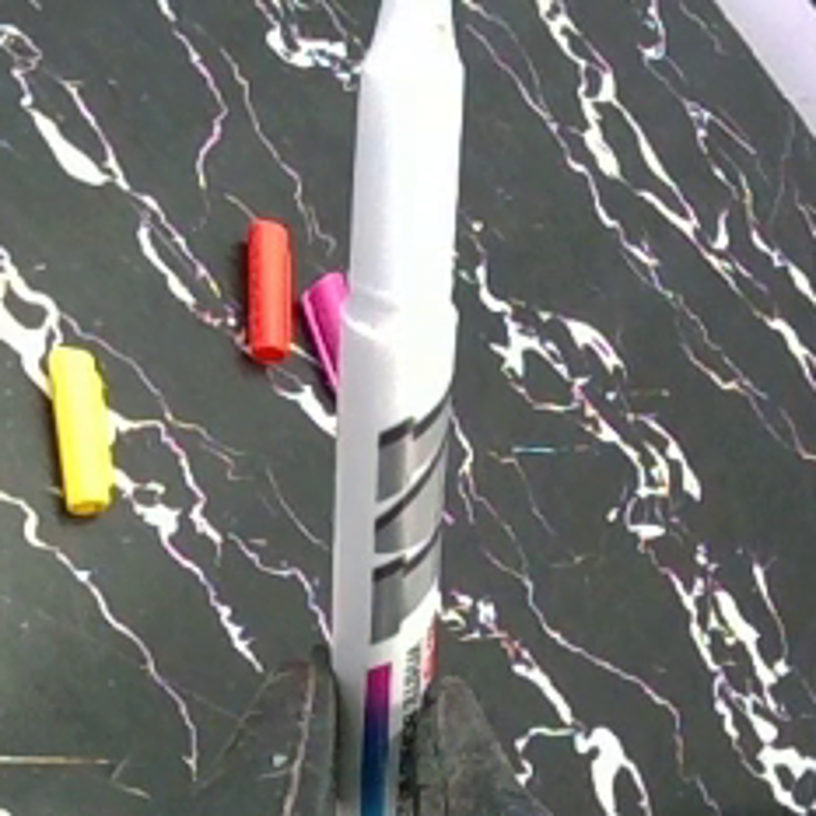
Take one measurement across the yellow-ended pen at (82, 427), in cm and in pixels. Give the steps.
True size ~ 4.2 cm
Edge pixels: (72, 349), (93, 512)
Apparent size = sqrt((93 - 72)**2 + (512 - 349)**2) = 164 px
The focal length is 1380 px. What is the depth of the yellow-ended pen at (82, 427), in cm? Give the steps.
Depth = focal length * true size / apparent size = 1380 * 4.2 / 164 = 35.3 cm
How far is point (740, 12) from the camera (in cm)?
62.3
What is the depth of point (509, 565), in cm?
42.8
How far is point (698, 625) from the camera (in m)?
0.469
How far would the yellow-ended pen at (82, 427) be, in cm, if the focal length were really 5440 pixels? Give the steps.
Depth = focal length * true size / apparent size = 5440 * 4.2 / 164 = 139.3 cm
